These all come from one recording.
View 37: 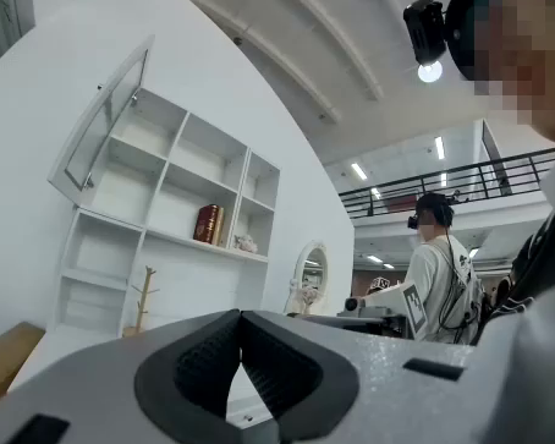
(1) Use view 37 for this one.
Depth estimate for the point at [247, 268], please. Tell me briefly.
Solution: 1.12 m from the camera.
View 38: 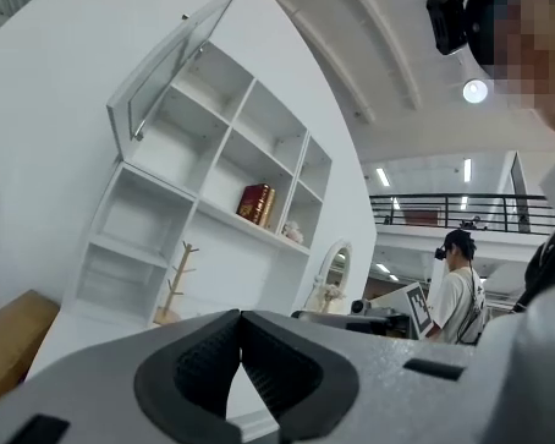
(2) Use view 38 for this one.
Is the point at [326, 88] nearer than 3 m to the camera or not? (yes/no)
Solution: Yes
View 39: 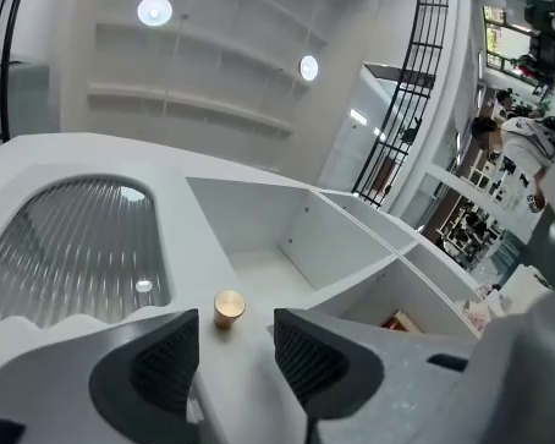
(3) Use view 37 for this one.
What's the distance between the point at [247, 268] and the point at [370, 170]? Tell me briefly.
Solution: 6.31 m
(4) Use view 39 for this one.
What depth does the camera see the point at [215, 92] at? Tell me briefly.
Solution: About 3.46 m from the camera.
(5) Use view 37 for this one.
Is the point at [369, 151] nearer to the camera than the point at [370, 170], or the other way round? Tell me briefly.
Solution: The point at [369, 151] is closer to the camera.
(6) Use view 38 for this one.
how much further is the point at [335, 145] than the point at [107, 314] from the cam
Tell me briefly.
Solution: It's 1.18 m deeper.
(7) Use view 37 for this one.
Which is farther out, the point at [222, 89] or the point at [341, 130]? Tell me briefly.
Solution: The point at [341, 130], it's more distant.
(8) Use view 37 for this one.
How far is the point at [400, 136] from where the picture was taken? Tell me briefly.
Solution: Depth: 4.47 m.
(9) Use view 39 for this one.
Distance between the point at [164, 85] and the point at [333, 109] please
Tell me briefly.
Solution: They're about 4.28 m apart.
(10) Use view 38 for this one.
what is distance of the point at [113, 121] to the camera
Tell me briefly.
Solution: Its depth is about 0.21 m.
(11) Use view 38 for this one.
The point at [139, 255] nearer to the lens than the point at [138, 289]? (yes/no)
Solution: Yes
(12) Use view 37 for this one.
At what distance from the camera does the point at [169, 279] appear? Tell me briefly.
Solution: Its depth is about 0.83 m.
